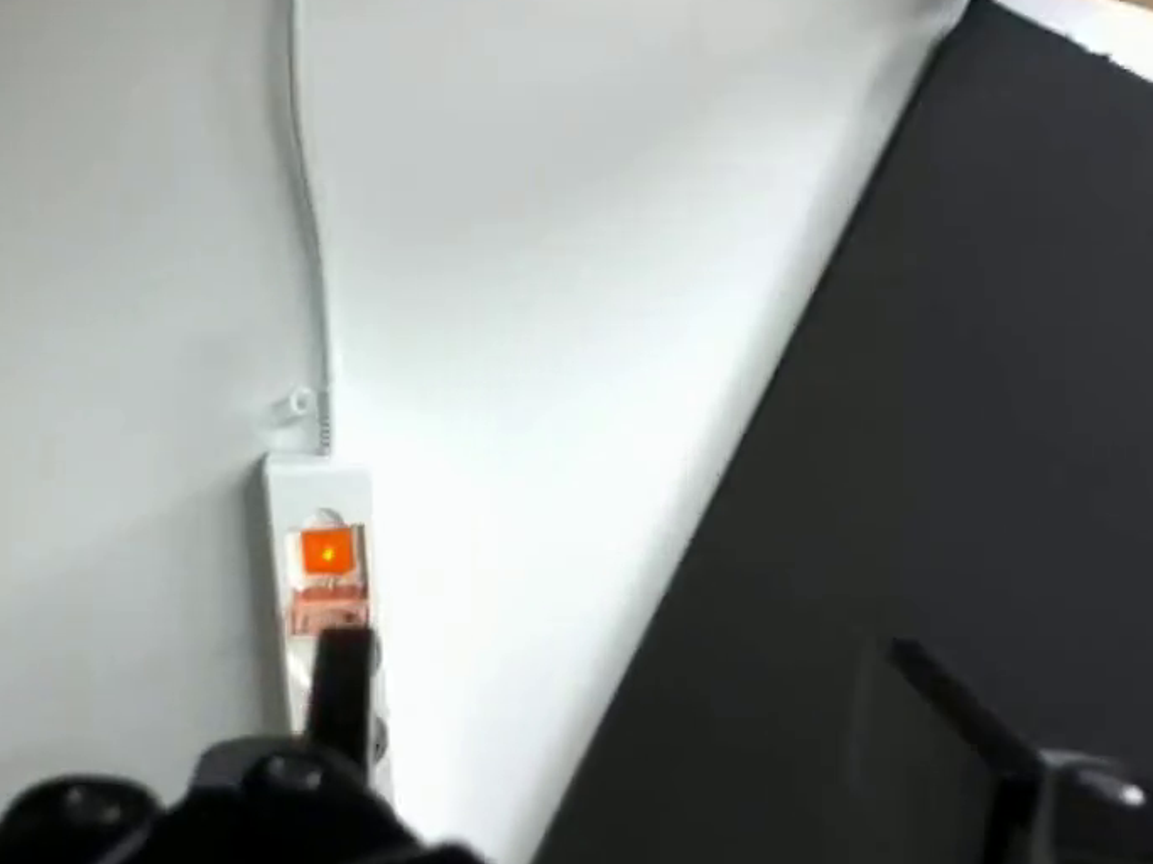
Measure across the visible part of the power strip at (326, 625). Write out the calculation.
Actual span ≈ 4.7 cm
Edge pixels: (275, 630), (381, 621)
Span in the image = √((381 − 275)² + (630 − 621)²) = 106 px
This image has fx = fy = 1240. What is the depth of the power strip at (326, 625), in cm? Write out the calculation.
Depth = focal length × actual span ÷ span in the image = 1240 × 4.7 ÷ 106 = 55.0 cm
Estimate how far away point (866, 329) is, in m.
0.536
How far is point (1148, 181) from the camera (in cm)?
51.8
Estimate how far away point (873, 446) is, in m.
0.554
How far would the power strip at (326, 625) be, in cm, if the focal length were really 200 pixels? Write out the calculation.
Depth = focal length × actual span ÷ span in the image = 200 × 4.7 ÷ 106 = 8.9 cm
